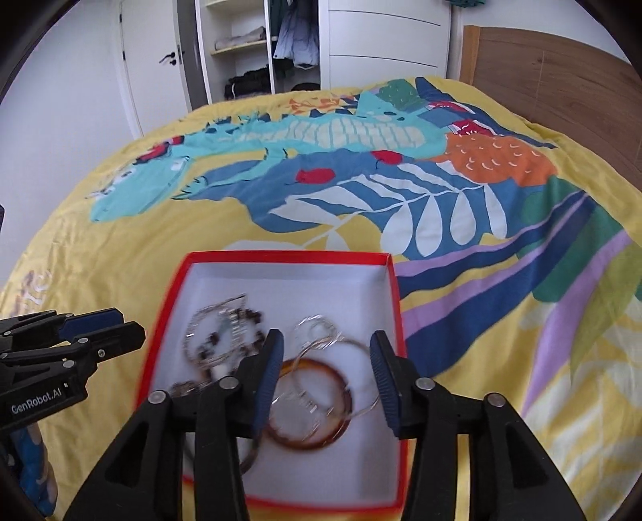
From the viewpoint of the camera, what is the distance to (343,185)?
1.037ft

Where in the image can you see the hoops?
(321, 333)

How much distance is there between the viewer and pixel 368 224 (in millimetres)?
277

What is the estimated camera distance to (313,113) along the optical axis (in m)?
0.609

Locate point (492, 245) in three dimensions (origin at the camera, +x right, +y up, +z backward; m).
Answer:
(0.197, 0.033, -0.247)

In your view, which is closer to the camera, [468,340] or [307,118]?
[468,340]

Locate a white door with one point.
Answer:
(157, 60)

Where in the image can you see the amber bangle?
(311, 401)

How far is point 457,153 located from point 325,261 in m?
0.373

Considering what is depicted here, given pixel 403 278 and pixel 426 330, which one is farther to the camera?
pixel 403 278

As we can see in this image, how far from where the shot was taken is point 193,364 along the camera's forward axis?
0.188 meters

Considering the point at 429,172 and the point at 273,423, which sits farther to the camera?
the point at 429,172

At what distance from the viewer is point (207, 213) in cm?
31.8

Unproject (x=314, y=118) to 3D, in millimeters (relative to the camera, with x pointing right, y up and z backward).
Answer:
(-33, 417, -573)

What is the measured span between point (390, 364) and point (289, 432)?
116mm

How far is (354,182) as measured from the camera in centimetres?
32.2

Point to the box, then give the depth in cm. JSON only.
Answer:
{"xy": [281, 255], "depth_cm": 22.1}

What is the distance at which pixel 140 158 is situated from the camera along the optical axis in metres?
0.567

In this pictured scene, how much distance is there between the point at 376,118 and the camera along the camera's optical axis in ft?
1.902

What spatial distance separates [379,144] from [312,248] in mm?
311

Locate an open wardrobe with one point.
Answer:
[257, 56]

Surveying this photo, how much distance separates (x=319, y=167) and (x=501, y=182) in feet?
0.987
